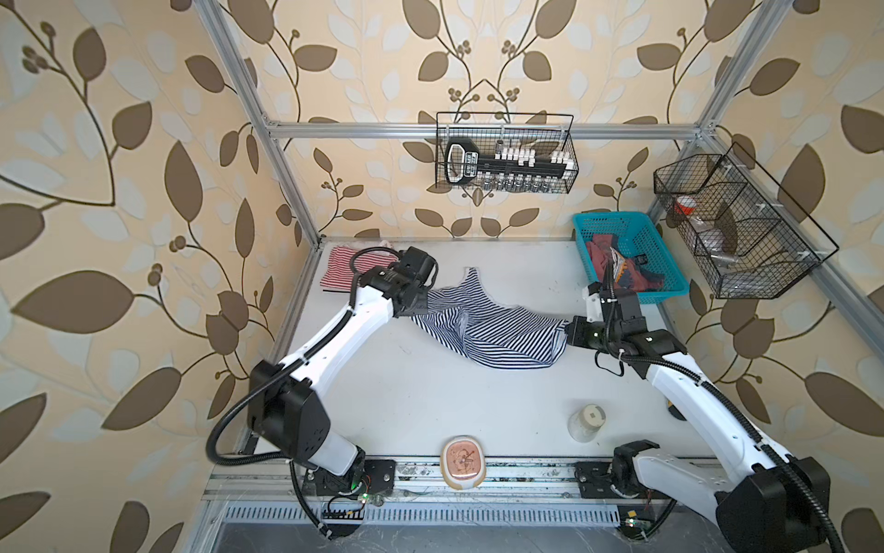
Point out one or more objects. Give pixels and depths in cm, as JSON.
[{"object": "black socket tool set", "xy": [508, 169], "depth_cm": 84.8}]
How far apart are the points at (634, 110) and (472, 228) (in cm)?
59.6
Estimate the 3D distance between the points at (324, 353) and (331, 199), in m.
0.791
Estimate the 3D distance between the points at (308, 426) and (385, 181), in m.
0.811
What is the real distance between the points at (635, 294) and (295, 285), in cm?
103.1
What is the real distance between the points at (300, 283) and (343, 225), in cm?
24.9
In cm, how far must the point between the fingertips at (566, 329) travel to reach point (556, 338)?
3.5
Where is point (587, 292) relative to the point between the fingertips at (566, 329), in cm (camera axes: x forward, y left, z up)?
-6.5, -2.7, 9.3
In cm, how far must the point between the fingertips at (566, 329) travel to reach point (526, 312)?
16.5
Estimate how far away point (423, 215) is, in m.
1.190
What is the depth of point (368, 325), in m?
0.523
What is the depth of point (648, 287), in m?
1.072
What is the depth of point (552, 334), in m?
0.850
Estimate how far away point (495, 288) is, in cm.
109.3
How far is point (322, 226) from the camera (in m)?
1.232
